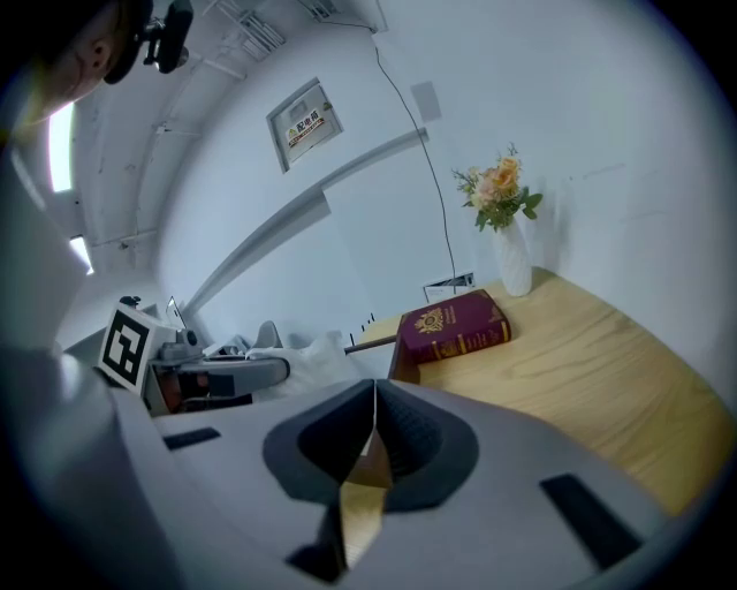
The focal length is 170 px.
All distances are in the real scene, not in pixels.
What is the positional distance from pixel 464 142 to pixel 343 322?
133.2 centimetres

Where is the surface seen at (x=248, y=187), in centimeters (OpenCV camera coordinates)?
(-96.7, -83.4, 105.5)

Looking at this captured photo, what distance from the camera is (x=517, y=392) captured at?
177 millimetres

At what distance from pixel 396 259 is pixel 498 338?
2.555 ft

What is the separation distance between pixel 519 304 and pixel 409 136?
94.1cm

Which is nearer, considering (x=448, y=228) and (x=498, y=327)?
(x=498, y=327)

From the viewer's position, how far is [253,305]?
5.266 ft

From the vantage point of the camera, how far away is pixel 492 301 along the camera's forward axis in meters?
0.319

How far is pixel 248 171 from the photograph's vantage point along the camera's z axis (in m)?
1.013

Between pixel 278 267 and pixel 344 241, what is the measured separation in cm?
71.3

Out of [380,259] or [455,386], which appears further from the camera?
[380,259]

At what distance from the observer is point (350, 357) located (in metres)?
0.326

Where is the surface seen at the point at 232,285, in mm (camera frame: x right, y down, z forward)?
(-1560, -103, 1623)

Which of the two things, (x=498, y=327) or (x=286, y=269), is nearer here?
(x=498, y=327)

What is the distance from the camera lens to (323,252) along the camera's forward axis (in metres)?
1.188

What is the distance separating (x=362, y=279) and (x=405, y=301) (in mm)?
305

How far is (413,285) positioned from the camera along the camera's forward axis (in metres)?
1.009

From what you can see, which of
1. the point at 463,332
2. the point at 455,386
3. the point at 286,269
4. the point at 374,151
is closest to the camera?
the point at 455,386

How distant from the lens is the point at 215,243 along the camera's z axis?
1.348 metres

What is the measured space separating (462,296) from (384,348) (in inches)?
9.51

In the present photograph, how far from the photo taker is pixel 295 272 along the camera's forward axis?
1.314 metres

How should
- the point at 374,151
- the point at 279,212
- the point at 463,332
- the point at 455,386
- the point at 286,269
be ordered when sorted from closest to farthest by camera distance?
the point at 455,386
the point at 463,332
the point at 374,151
the point at 279,212
the point at 286,269

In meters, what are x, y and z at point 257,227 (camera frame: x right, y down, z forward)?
(-0.871, -0.506, 1.128)
